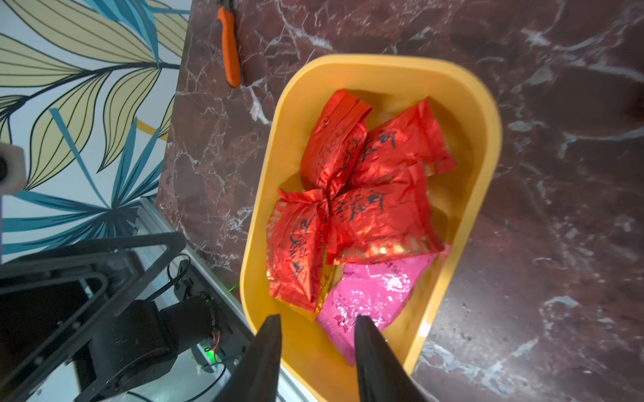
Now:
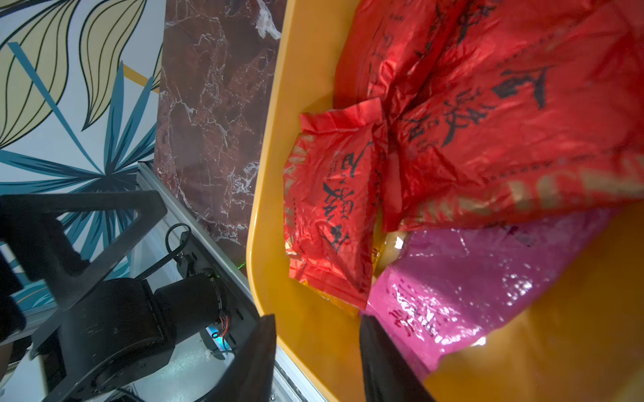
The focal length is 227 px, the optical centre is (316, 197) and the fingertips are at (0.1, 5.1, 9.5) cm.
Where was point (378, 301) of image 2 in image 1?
[328, 310]
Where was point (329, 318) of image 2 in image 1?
[297, 323]
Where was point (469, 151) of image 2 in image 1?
[358, 226]
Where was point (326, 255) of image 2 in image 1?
[292, 280]
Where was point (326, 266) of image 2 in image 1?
[293, 287]
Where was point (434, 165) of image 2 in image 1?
[347, 230]
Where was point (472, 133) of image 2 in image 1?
[360, 217]
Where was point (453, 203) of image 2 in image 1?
[353, 252]
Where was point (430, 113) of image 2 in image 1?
[345, 201]
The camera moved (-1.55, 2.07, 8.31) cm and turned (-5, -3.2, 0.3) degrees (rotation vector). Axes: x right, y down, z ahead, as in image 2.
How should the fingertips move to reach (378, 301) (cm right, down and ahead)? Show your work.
Match in image 1: (328, 310)
Lens distortion: small
Without the rotation = (328, 310) rotated by (5, 3.2, -0.3) degrees = (341, 287)
Disparity in x = 341 - 378 = -37 px
Pixels from centre = 341 - 316 = 25 px
Depth = (focal length · move right - pixels from centre · move ahead) / disparity = (227 · (-1.55) - 25 · 8.31) / (-37) = (-351.85 - 207.75) / (-37) = -559.6 / (-37) = 15.1 cm
Right of the camera ≈ 4.2 cm
Down from the camera ≈ 6.5 cm
Offset = (right, down, depth) - fingertips = (4.2, 6.5, 15.1) - (0.1, 5.1, 9.5) = (4.1, 1.4, 5.6) cm
Would closing now pinch that exact spot? no
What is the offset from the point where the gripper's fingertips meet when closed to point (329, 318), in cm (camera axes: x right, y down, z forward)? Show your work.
Match in image 1: (297, 323)
Lens distortion: small, but non-square pixels can throw off triangulation
Depth ≈ 16.4 cm
Right of the camera ≈ 1.0 cm
Down from the camera ≈ 8.1 cm
Offset = (right, down, depth) - fingertips = (1.0, 8.1, 16.4) - (0.1, 5.1, 9.5) = (0.9, 3.0, 6.9) cm
Would closing now pinch that exact spot? no
